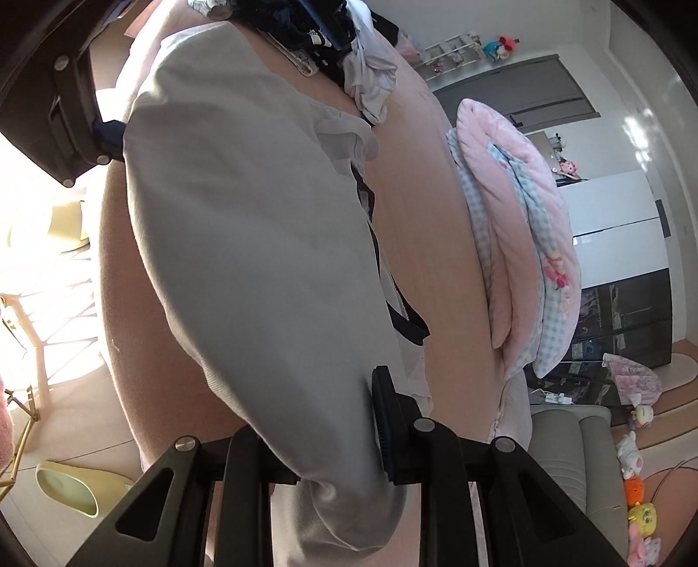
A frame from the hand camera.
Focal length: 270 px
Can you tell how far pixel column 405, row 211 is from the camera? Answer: 0.38 metres
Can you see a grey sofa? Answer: yes
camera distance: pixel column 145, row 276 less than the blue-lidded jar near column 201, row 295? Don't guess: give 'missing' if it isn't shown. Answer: missing
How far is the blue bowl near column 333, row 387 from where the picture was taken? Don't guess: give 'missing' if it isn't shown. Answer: missing
